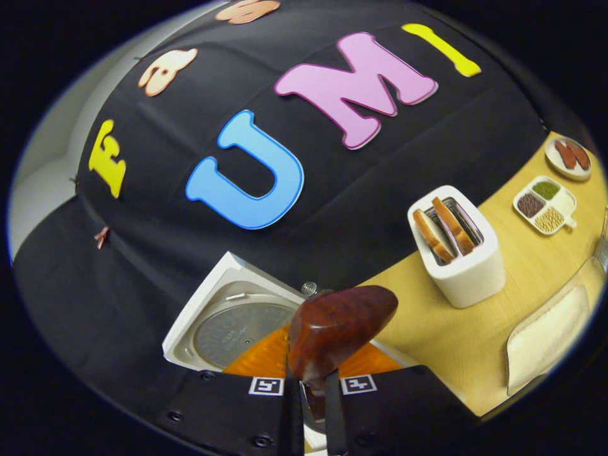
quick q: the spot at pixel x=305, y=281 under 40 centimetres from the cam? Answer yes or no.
No
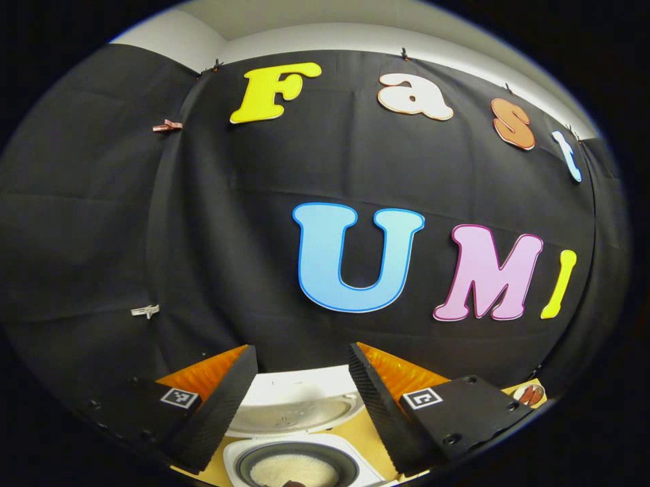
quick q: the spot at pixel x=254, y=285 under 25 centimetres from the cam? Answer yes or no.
No
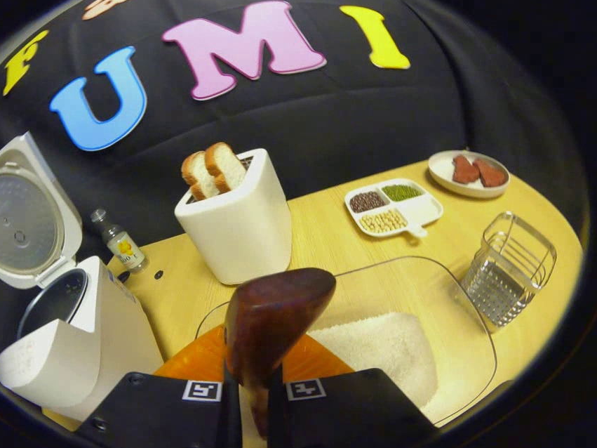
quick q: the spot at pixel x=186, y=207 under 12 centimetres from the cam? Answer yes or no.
No
